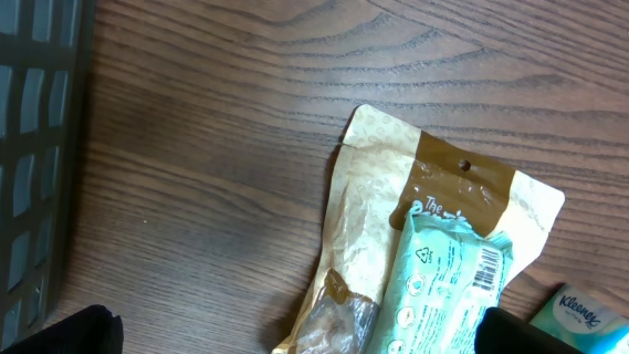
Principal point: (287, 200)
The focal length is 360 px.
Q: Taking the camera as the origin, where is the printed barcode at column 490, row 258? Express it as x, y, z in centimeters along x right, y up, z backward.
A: (12.2, -3.5, -21.5)
